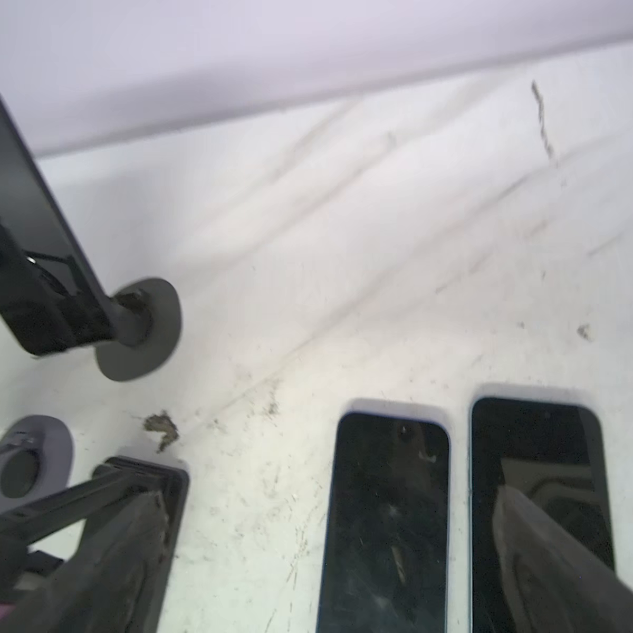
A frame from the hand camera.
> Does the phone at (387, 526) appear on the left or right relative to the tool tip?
Measured against the claw, the phone at (387, 526) lies right.
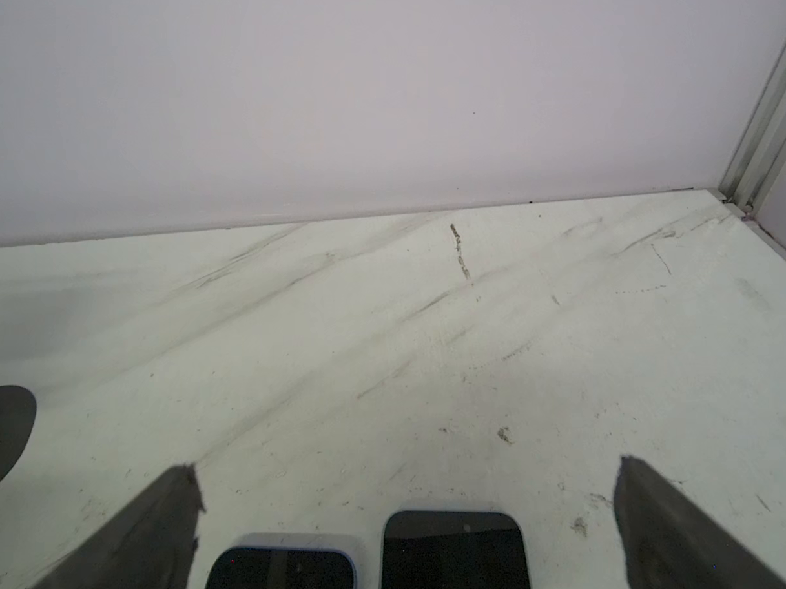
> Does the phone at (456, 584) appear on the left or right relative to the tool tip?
Measured against the claw, the phone at (456, 584) lies right.
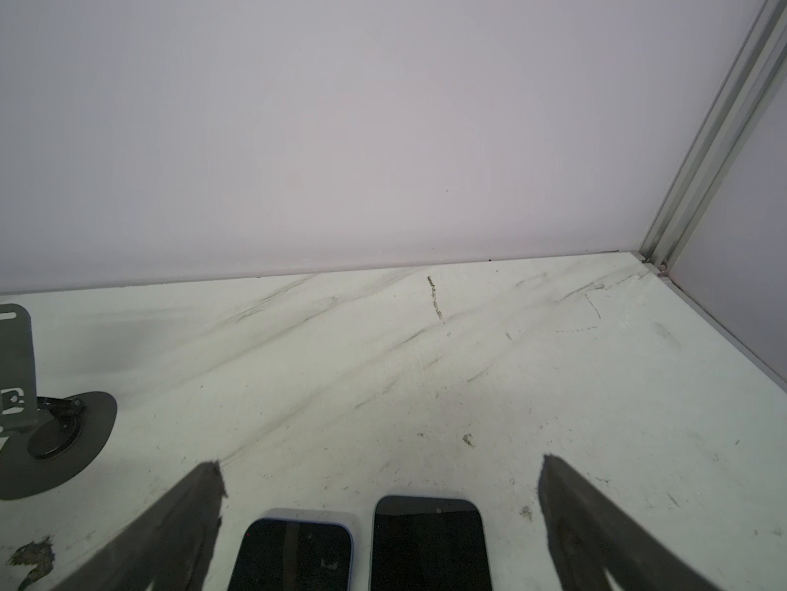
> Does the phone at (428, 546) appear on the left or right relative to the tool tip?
Measured against the claw, the phone at (428, 546) lies right.
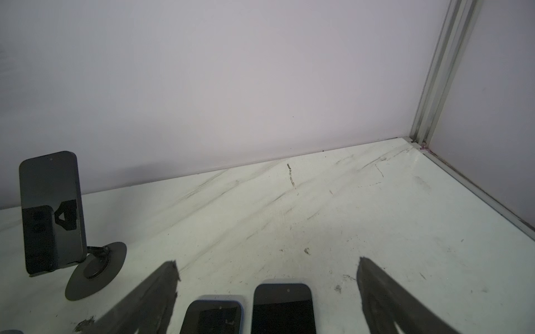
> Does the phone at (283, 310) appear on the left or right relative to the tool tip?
Measured against the claw, the phone at (283, 310) lies right.
